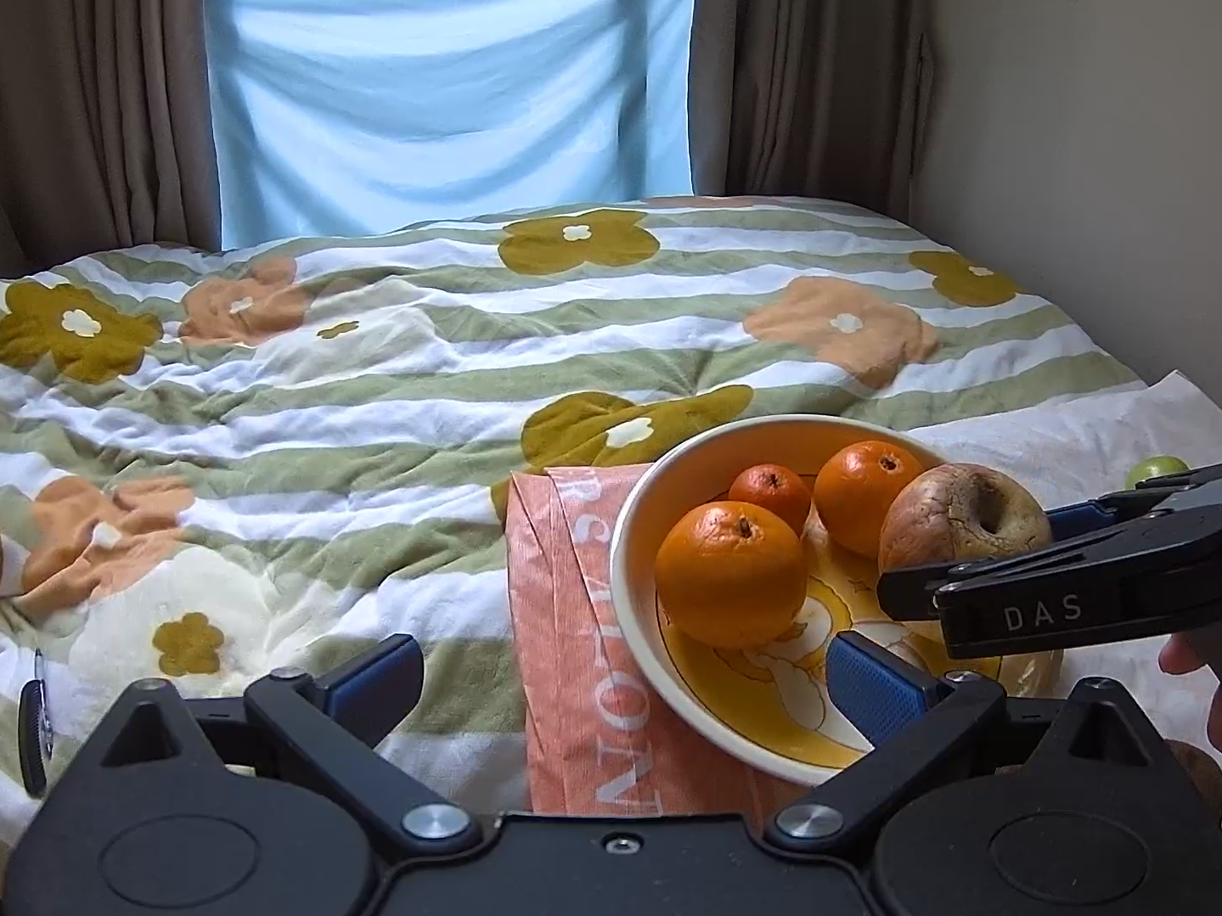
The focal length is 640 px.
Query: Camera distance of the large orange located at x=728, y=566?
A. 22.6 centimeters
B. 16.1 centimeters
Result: A
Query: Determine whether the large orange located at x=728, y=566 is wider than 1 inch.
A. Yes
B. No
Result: A
